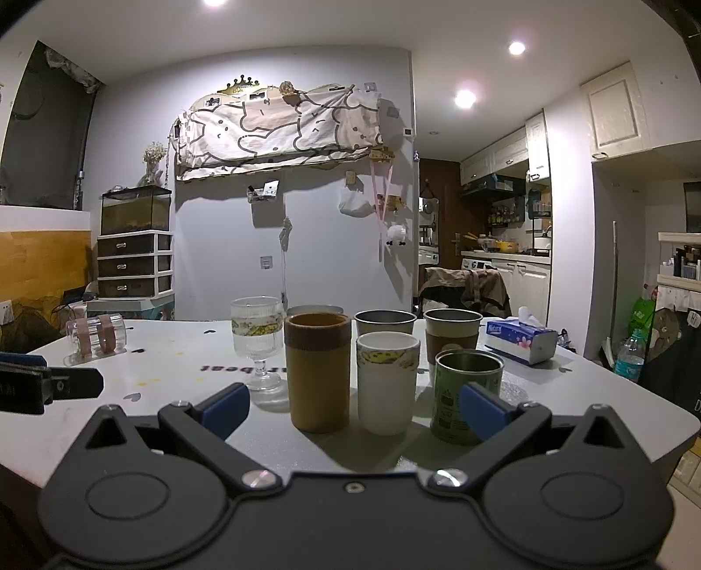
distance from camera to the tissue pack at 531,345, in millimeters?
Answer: 490
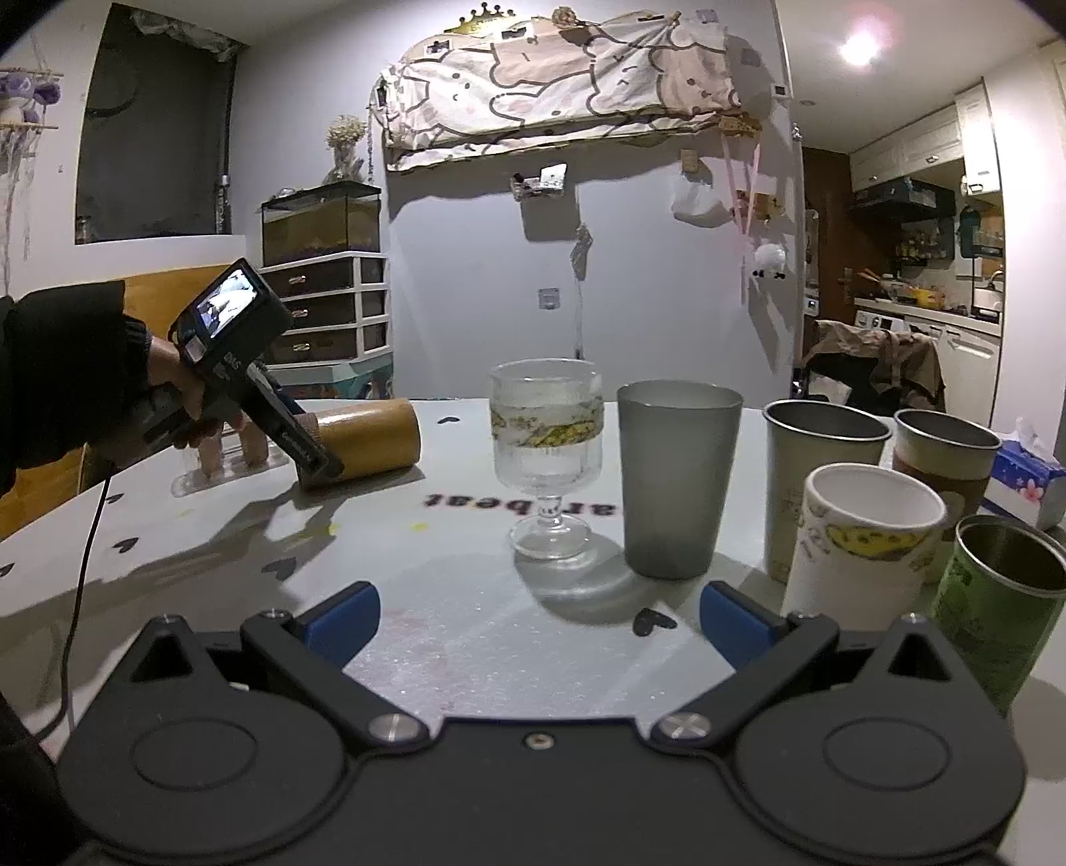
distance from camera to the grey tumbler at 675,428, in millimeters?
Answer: 258
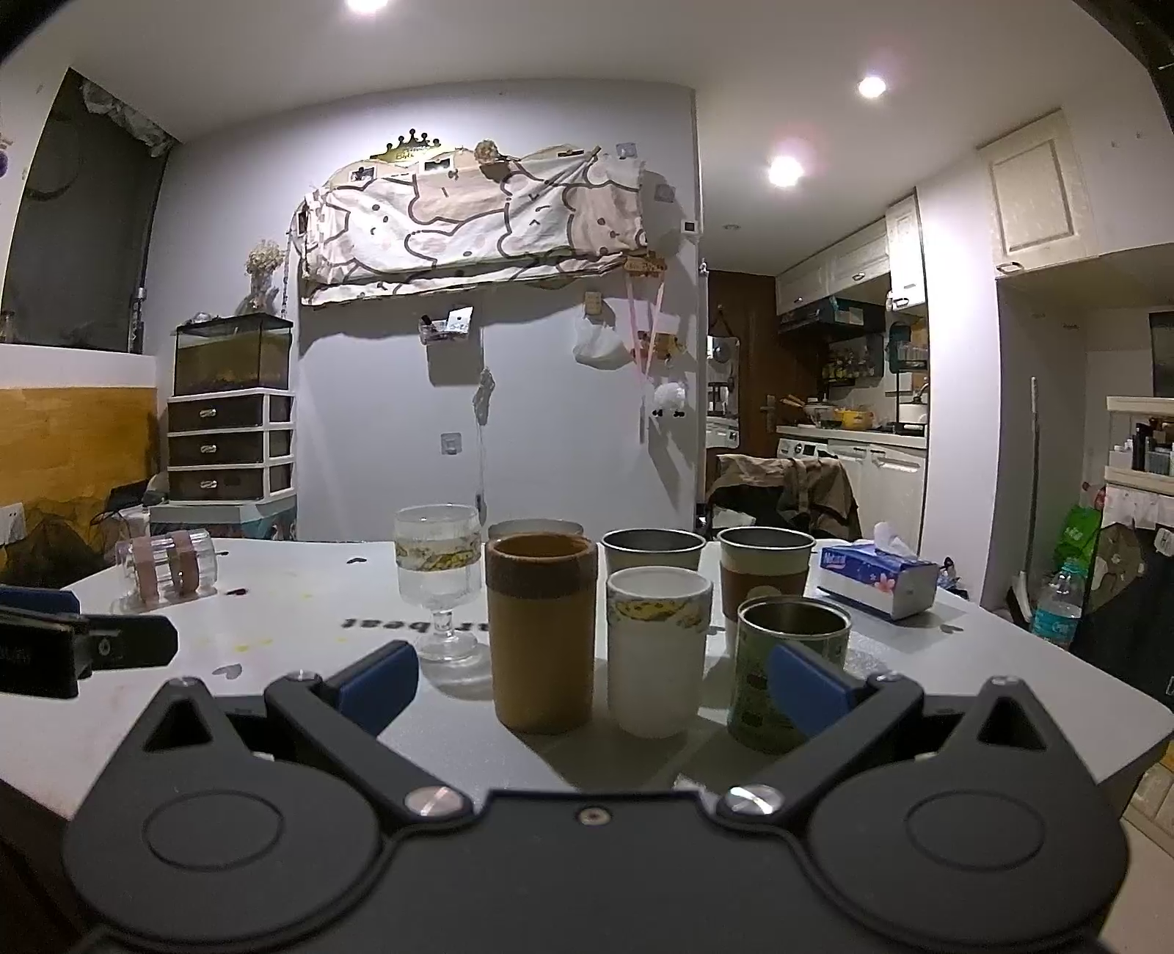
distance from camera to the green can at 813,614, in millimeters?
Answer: 337
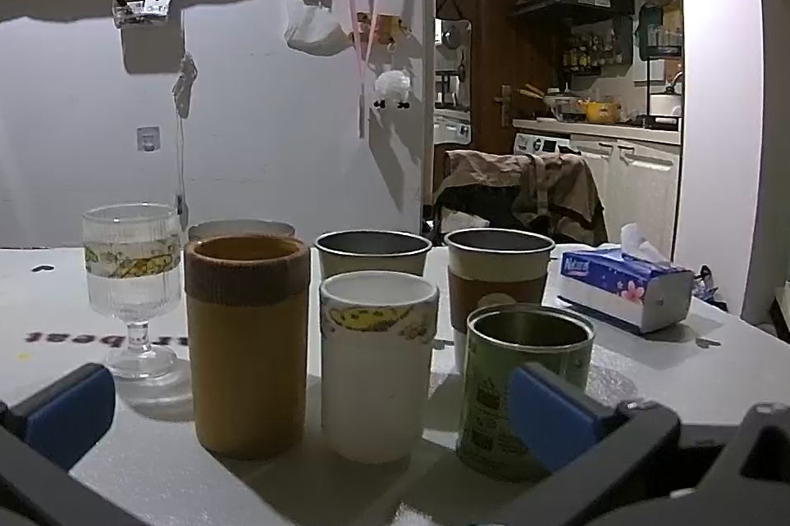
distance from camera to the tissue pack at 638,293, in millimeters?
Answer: 496
